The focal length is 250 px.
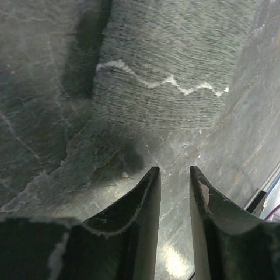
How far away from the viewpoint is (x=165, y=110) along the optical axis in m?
0.099

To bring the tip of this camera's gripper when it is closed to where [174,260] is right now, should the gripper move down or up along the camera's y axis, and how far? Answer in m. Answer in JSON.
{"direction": "down", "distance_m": 0.101}

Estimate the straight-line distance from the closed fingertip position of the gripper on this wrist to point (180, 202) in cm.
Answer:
6.7

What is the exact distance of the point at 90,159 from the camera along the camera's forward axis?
0.394 ft

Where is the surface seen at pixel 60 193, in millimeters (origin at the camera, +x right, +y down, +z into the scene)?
(-34, 23, 115)

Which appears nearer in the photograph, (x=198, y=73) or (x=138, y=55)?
(x=138, y=55)

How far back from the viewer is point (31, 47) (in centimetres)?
8.5

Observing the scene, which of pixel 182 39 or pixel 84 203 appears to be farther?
pixel 84 203

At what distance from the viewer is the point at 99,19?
0.097 metres

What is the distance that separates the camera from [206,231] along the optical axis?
6.7 cm

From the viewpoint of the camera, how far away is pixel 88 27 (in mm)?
95

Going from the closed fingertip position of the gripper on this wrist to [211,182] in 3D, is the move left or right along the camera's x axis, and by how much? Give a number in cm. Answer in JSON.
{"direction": "right", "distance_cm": 5.0}

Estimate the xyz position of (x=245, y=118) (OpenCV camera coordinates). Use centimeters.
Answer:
(10.7, -2.2, 24.4)

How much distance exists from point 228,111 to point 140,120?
0.453 feet

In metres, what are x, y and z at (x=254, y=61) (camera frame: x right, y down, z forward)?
(0.100, -0.069, 0.209)

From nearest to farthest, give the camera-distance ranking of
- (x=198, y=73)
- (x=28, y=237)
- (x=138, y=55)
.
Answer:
(x=28, y=237), (x=138, y=55), (x=198, y=73)

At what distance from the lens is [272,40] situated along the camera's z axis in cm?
22.1

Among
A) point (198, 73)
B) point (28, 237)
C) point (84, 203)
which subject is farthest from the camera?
point (84, 203)

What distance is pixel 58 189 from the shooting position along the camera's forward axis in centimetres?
11.4

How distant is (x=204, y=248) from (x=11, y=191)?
0.072 m

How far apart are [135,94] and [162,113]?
1.5cm

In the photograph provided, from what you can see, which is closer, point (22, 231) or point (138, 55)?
point (22, 231)

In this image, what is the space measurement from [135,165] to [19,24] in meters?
0.087

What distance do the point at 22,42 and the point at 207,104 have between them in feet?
0.250

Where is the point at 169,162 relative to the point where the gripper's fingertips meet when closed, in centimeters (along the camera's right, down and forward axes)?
(0.0, -0.3, 2.3)

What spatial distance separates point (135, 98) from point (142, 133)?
5.1 cm

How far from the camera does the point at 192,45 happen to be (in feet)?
0.323
